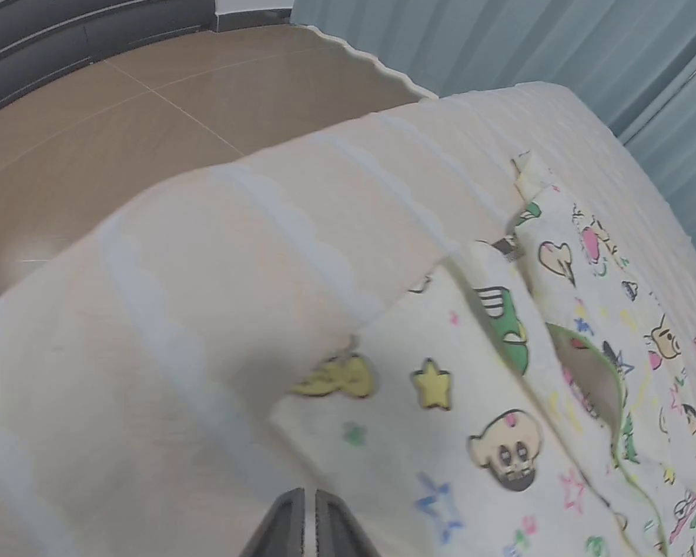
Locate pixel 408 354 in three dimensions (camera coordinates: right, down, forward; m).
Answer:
(0.026, 0.031, 0.126)

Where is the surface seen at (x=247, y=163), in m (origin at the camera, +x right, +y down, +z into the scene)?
(-0.058, -0.070, 0.172)

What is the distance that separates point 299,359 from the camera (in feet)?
0.359

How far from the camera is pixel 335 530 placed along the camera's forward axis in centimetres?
6.2

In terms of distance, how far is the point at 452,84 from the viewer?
131.6 centimetres

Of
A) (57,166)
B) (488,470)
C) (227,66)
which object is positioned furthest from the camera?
(227,66)

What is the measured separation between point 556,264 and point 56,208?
2.954 ft

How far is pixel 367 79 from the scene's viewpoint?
1.301 m

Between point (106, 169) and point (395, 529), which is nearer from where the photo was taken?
point (395, 529)

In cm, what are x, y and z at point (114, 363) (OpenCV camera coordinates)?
(-8.3, 2.8, 8.7)

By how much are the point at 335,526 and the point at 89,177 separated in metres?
0.899

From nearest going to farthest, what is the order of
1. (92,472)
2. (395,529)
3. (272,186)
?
(92,472) → (395,529) → (272,186)

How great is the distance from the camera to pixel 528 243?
0.193 metres

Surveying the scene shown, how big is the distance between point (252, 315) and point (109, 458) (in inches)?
2.92

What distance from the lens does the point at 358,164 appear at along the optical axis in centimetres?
19.6

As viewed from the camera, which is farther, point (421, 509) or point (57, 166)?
point (57, 166)

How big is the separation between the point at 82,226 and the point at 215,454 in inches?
28.62

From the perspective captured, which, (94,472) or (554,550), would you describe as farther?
(554,550)

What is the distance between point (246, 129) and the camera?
0.849 metres

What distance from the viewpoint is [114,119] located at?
736 millimetres

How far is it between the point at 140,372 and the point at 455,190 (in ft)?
0.712

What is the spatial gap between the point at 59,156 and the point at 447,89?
1.538 meters

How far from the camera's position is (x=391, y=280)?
5.75 inches
